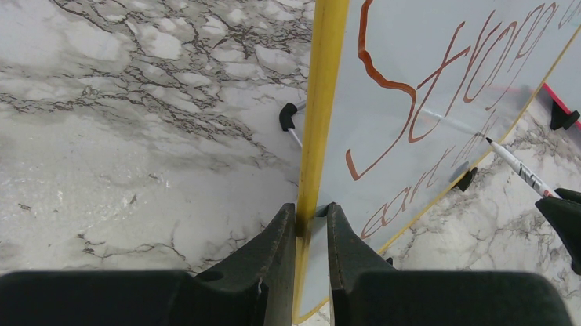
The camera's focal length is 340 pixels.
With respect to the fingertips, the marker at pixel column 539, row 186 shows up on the right side of the frame.
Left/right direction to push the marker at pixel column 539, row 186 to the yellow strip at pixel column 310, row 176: left.
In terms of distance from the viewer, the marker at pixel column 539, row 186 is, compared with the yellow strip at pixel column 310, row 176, farther.
